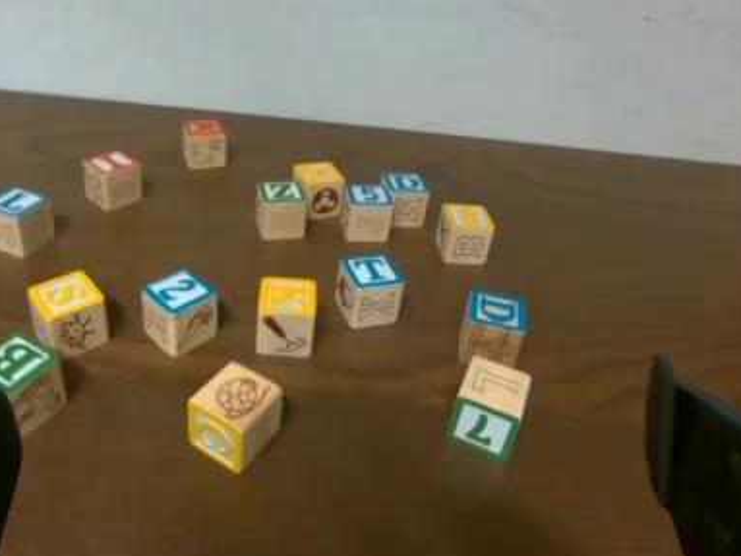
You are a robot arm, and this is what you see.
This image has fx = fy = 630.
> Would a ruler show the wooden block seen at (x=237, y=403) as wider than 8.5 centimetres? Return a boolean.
false
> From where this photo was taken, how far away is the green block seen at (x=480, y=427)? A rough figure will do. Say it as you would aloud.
twenty-nine centimetres
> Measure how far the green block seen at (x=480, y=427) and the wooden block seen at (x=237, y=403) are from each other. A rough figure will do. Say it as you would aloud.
eleven centimetres
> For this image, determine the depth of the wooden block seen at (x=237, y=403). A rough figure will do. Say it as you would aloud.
twenty-seven centimetres
